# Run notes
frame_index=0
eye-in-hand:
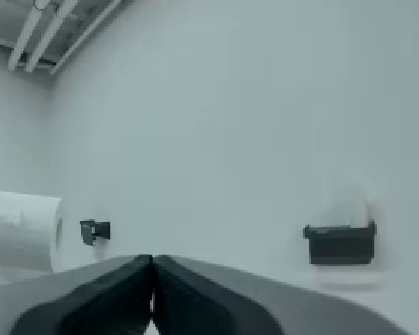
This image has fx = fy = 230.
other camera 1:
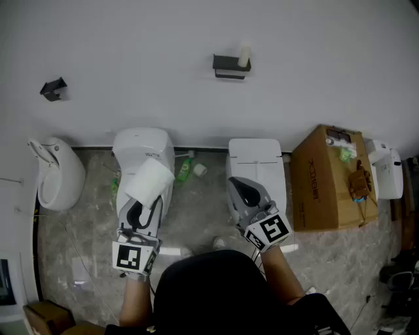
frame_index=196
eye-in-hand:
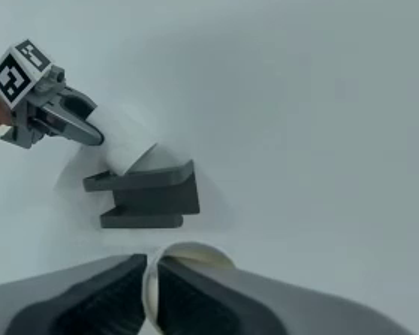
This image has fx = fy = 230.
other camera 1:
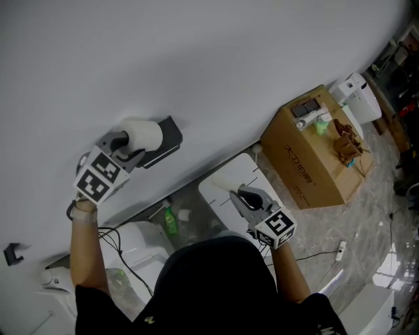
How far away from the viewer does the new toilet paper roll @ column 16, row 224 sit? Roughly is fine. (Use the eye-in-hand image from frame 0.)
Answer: Close to 7 inches.
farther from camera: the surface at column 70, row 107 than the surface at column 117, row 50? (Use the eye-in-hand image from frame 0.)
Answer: yes
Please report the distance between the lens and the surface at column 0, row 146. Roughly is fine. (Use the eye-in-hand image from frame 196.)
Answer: 18 inches or so.
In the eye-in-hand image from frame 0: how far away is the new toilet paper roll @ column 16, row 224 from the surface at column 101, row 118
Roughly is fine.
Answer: 50 inches or so.
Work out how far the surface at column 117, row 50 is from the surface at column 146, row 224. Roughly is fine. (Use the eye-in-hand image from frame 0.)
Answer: Best guess: 44 inches.
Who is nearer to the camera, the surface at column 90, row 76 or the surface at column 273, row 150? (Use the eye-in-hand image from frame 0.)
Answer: It looks like the surface at column 273, row 150 is nearer.
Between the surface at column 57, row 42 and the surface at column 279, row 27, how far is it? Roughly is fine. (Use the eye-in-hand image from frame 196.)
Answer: Best guess: 18 inches.
